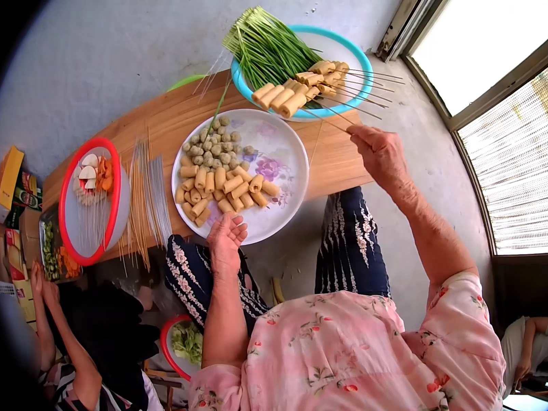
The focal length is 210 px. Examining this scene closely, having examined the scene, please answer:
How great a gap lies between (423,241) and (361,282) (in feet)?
0.688

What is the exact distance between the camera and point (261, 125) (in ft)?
1.815

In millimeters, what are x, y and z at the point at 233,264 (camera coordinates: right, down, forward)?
(-82, 117, 403)

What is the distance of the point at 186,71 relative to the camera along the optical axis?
30.24 inches

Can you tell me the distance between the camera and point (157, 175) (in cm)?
54.0

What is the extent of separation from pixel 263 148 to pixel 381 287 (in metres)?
0.453

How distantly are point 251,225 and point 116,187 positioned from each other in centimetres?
36.2

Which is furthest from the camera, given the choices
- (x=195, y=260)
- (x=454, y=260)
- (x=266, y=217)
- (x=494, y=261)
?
(x=494, y=261)

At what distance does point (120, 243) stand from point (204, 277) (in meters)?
0.367

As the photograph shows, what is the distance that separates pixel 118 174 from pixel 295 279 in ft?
2.290

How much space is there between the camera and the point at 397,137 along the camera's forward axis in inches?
9.53

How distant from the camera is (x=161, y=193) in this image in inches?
20.89

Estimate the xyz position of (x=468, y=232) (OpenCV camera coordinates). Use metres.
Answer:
(1.037, 0.155, 0.768)

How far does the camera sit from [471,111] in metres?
0.666

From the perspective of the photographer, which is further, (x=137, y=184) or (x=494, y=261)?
(x=494, y=261)

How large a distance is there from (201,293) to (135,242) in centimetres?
30.9

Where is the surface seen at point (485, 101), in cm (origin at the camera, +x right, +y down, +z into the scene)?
(103.6, -53.4, 54.0)

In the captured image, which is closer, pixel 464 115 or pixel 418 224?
pixel 418 224

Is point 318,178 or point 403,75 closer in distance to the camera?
point 318,178

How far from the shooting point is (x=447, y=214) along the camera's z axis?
807mm

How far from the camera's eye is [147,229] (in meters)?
0.522

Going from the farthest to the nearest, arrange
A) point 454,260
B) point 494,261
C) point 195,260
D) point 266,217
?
point 494,261 → point 266,217 → point 195,260 → point 454,260

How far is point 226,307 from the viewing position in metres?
0.350
